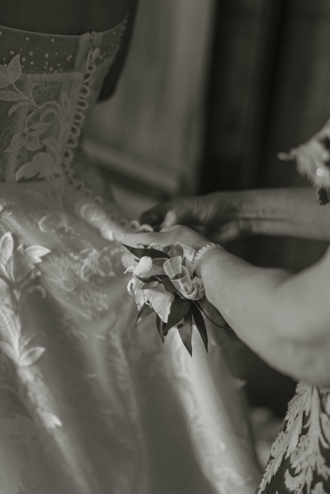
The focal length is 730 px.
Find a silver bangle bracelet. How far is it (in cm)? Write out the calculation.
Pixel: (203, 252)
Edges: (192, 263), (217, 243)
Span in the image = √((217 − 192)² + (263 − 243)²) = 32 px
Real span ≈ 4.2 cm
Depth = focal length × real span / span in the image = 730 × 4.2 / 32 = 95.8 cm
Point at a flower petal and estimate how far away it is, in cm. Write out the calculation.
Pixel: (161, 301)
Edges: (156, 287), (166, 321)
Span in the image = √((166 − 156)² + (321 − 287)²) = 35 px
Real span ≈ 4.6 cm
Depth = focal length × real span / span in the image = 730 × 4.6 / 35 = 95.9 cm
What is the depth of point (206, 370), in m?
1.10
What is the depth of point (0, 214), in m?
1.04
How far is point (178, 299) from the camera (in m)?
0.95
